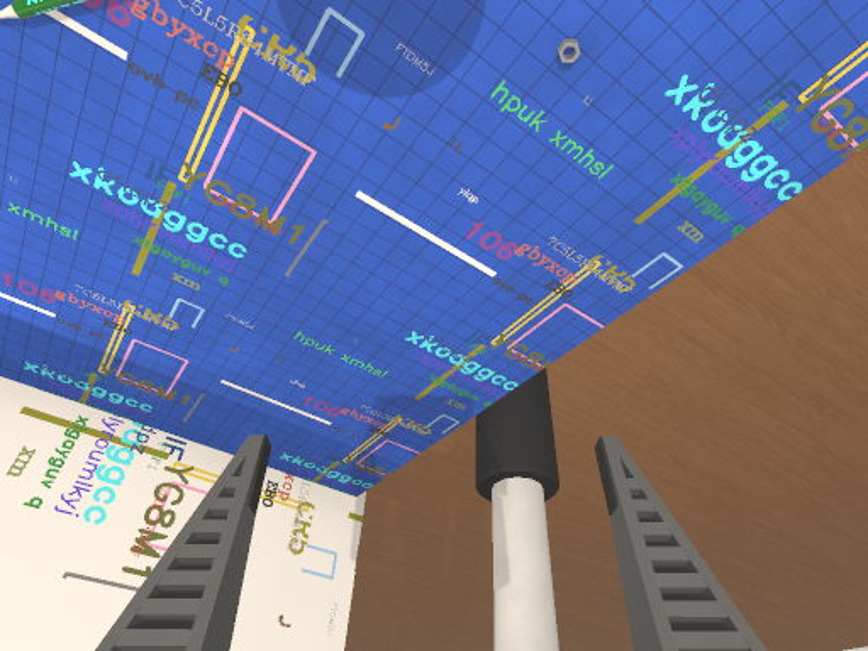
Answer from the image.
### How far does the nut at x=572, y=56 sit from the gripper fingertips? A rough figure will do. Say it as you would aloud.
twenty-three centimetres

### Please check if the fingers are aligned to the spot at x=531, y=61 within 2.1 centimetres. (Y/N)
N

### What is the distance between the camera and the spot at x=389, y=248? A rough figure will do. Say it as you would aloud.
thirty-eight centimetres

